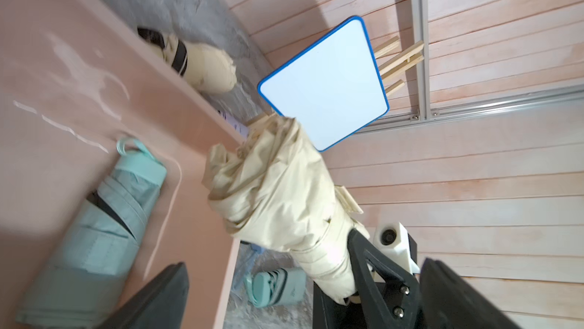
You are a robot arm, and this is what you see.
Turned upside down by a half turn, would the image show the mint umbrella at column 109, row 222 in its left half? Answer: no
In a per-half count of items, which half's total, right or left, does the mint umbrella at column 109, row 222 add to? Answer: left
